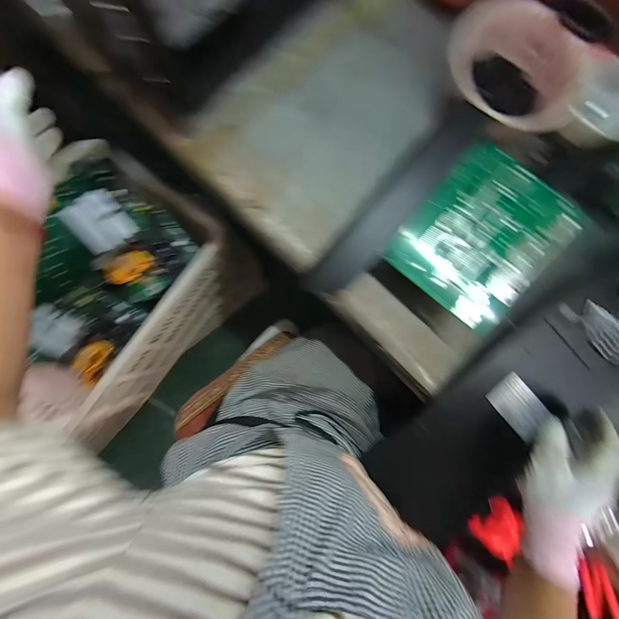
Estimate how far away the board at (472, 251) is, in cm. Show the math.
Opposite edges: (538, 176), (431, 298)
True span ≈ 20.3 cm
Span in pixels = sqrt((538 - 431)^2 + (298 - 176)^2) = 162 px
Focal length ≈ 260 px
Distance from the camera = focal length * true span / span in pixels = 260 * 20.3 / 162 = 32.6 cm
